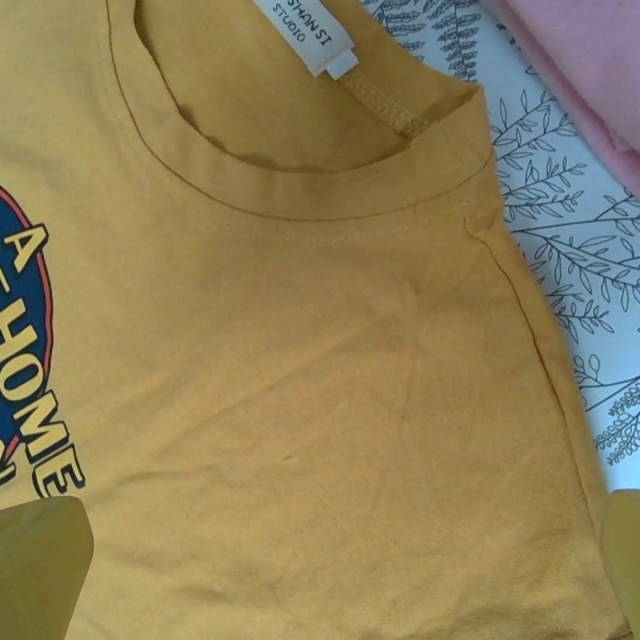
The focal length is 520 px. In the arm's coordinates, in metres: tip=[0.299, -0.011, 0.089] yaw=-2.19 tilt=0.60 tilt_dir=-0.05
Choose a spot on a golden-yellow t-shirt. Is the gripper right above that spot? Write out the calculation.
Golden-yellow t-shirt: pixel (227, 306)
Going straight down, the gripper lands at: (426, 444)
Error right in the image ≈ -0.072 m
Error up in the image ≈ 0.047 m
Image right, in the arm's axes = (cos(yaw), sin(yaw)) = (cos(-2.19), sin(-2.19)) = (-0.580, -0.814)
Image up, in the arm's axes = (-sin(yaw), cos(yaw)) = (0.814, -0.580)
Move = error right · image right + error up · image up = -0.072 · (-0.580, -0.814) + 0.047 · (0.814, -0.580) = (0.080, 0.031) m
Goal = tip + move = (0.299, -0.011) + (0.080, 0.031) = (0.379, 0.020) m
Distance to move = √(0.080² + 0.031²) = 0.086 m
Lined up (within 0.02 m)? 0.086 ≥ 0.02, so no
